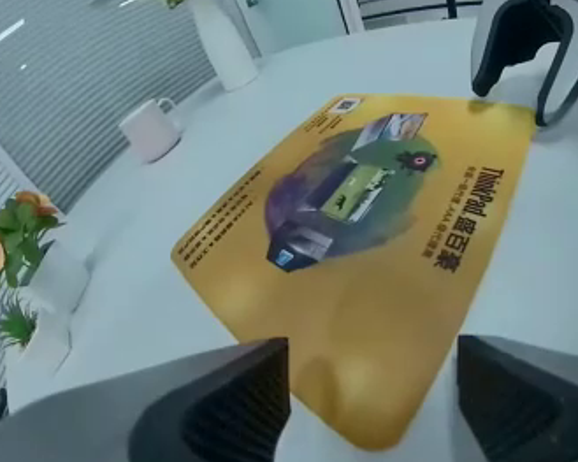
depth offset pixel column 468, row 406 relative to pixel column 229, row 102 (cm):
-48
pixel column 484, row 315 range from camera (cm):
10
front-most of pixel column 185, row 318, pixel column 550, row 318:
pixel column 550, row 318
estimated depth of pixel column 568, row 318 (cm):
8
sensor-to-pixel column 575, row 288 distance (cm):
8
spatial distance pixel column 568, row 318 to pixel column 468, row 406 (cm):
7
